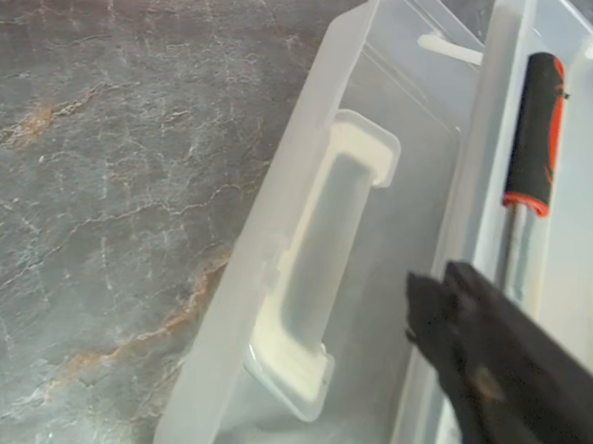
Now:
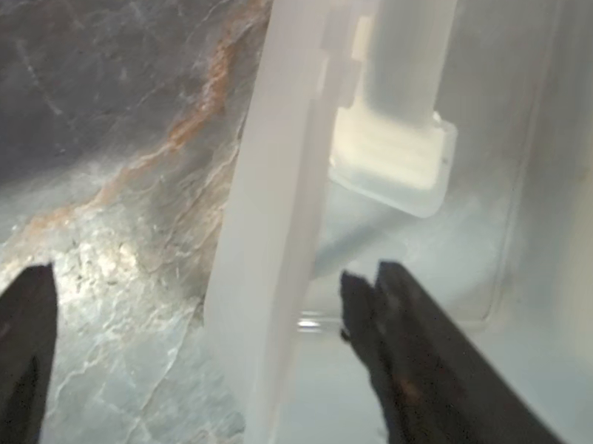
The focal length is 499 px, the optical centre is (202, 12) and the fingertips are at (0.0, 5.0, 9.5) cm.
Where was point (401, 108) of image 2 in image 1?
[301, 333]
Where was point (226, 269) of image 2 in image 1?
[176, 405]
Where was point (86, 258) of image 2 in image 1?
[97, 395]
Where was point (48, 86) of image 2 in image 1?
[109, 270]
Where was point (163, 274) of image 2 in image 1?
[137, 426]
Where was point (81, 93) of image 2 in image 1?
[124, 279]
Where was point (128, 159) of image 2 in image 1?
[138, 331]
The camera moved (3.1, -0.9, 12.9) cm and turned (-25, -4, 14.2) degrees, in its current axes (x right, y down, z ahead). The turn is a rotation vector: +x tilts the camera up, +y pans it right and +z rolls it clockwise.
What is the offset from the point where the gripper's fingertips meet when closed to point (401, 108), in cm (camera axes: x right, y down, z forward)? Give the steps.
In image 1: (301, 333)
Lens distortion: small, but non-square pixels can throw off triangulation
Depth by eye ≈ 17.8 cm
Right of the camera ≈ 7.1 cm
Down from the camera ≈ 3.2 cm
From the fingertips = (right, down, depth) − fingertips = (7.1, 3.2, 17.8) − (0.0, 5.0, 9.5) = (7.1, -1.8, 8.3) cm
Between the fingers? no
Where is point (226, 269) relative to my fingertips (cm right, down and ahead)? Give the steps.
In image 1: (176, 405)
Lens distortion: small, but non-square pixels can throw off triangulation
Depth by eye ≈ 14.7 cm
Right of the camera ≈ 0.7 cm
Down from the camera ≈ 7.1 cm
From the fingertips = (right, down, depth) − fingertips = (0.7, 7.1, 14.7) − (0.0, 5.0, 9.5) = (0.7, 2.1, 5.2) cm
Between the fingers? no
